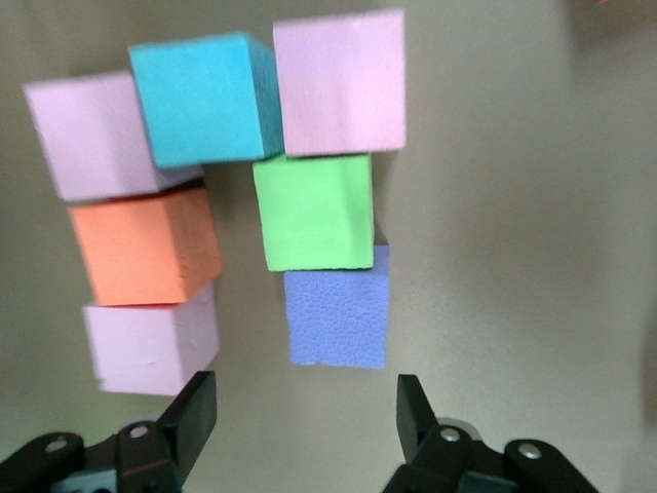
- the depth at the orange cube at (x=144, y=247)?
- Approximately 222 mm
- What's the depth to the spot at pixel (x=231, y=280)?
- Approximately 291 mm
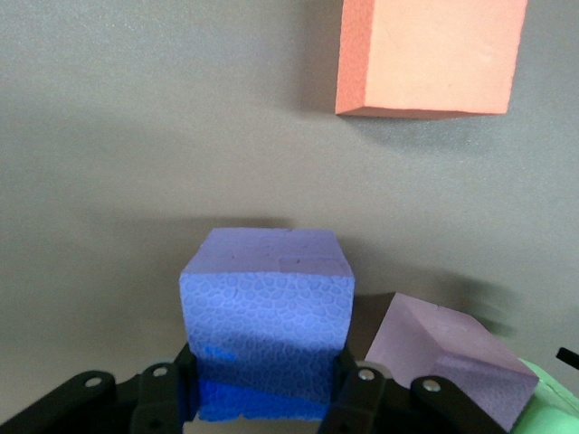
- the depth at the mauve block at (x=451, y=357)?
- Approximately 166 mm
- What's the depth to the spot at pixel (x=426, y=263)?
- Approximately 225 mm
